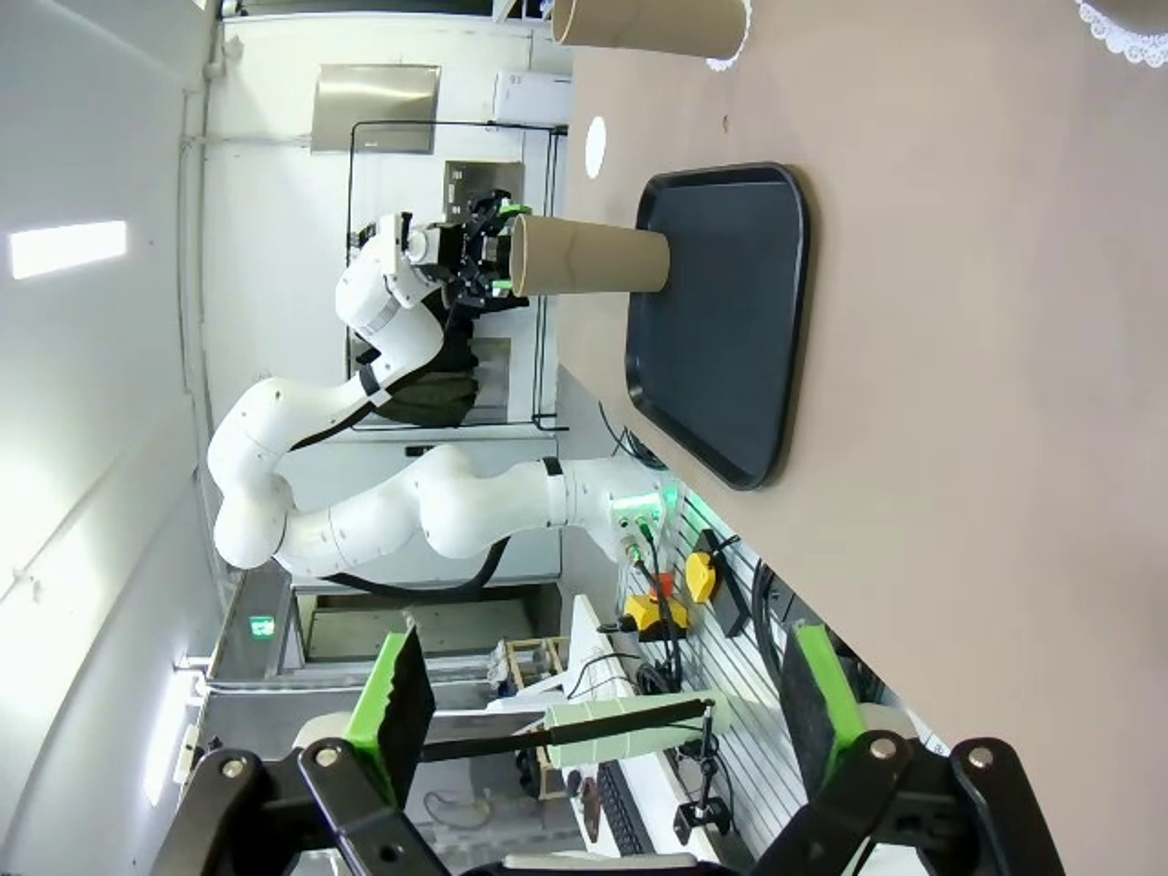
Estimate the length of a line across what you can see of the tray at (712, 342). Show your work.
True size ≈ 26.6 cm
Edges: (701, 460), (729, 166)
Size in the image = √((729 - 701)² + (460 - 166)²) = 295 px
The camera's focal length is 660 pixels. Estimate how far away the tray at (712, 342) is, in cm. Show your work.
Distance from the camera = focal length × true size / size in the image = 660 × 26.6 / 295 = 59.5 cm
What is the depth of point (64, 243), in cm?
204.0
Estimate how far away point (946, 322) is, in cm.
32.1
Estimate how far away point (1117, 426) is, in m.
0.219
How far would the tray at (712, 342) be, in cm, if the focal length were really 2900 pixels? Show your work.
Distance from the camera = focal length × true size / size in the image = 2900 × 26.6 / 295 = 261.5 cm
